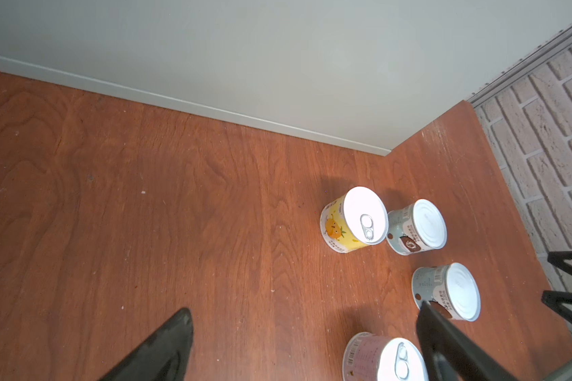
### What move in the gripper's own frame would carry the fingertips to the pink-labelled can at column 378, row 357?
A) 79 millimetres to the left, then 174 millimetres up, then 79 millimetres forward B) 79 millimetres to the right, then 174 millimetres down, then 79 millimetres forward C) 79 millimetres to the right, then 174 millimetres up, then 79 millimetres forward D) 79 millimetres to the left, then 174 millimetres down, then 79 millimetres forward
B

### Compute the depth of the tall can at column 353, row 221 in camera coordinates.
A) 182 millimetres B) 294 millimetres
B

### Is the grey-labelled can at column 446, row 284 found on the right side of the jaws from the camera's view?
A) Yes B) No
A

### Forward gap along the gripper's axis between gripper tips and the grey-labelled can at column 446, row 284?
A) 257 millimetres B) 573 millimetres C) 384 millimetres D) 172 millimetres
D

### How far should the hand move laterally to line up with the tall can at column 353, row 221?
A) 64 millimetres to the left B) 64 millimetres to the right
B

